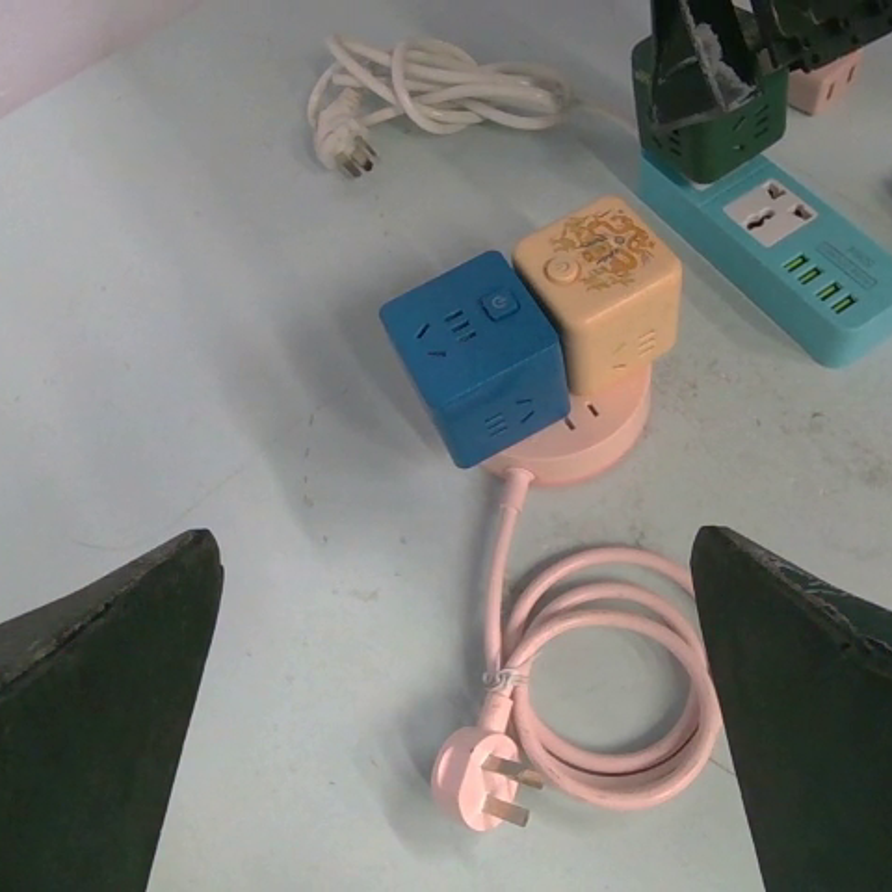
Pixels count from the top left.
Prompt: Suppose a toy car drives from the beige cube plug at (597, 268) straight to the photo's right side. Does it have to cross the middle of the photo?
Response: no

Prompt: Hand placement for shoving the beige cube plug away from the gripper: right or left side of it, from the camera's view?
Response: left

